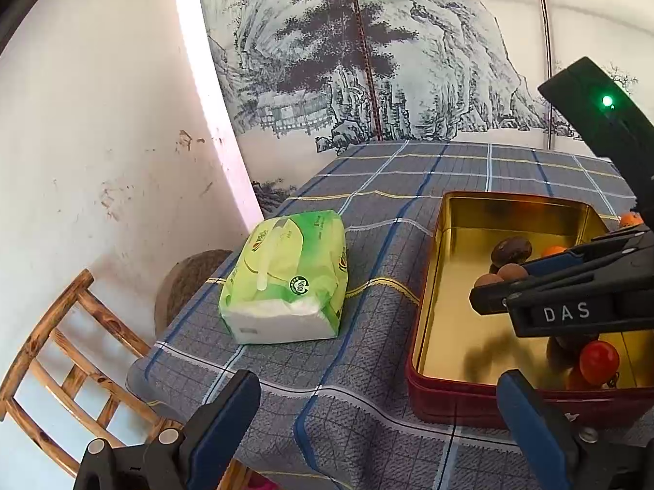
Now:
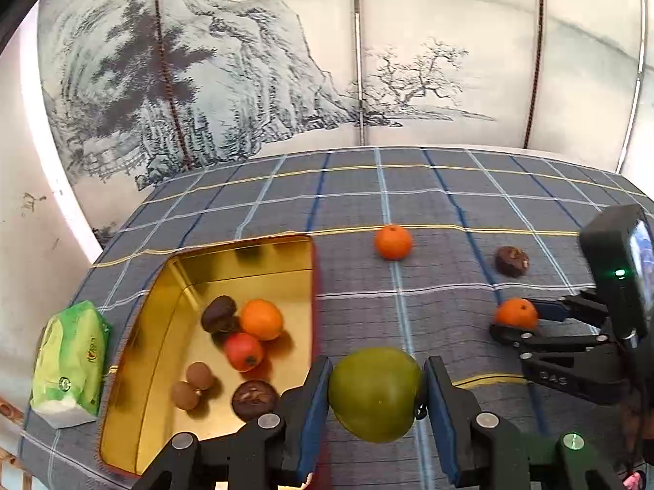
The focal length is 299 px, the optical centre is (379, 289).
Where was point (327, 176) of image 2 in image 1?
[544, 169]
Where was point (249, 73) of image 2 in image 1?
[452, 62]
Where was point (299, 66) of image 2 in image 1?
[498, 66]
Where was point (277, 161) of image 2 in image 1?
[486, 148]
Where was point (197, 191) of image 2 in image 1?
[408, 156]
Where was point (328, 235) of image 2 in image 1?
hidden
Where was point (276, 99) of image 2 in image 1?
[476, 92]
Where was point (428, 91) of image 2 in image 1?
hidden
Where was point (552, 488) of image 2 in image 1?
on the gripper
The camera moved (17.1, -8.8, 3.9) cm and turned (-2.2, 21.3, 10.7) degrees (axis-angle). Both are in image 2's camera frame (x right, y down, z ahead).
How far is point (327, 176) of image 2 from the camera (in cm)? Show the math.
In image 1: (544, 169)
Lens distortion: too large to triangulate
Estimated depth ≈ 50.9 cm
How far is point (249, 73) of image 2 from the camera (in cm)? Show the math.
In image 1: (452, 62)
Lens distortion: too large to triangulate
Estimated depth ≈ 53.9 cm
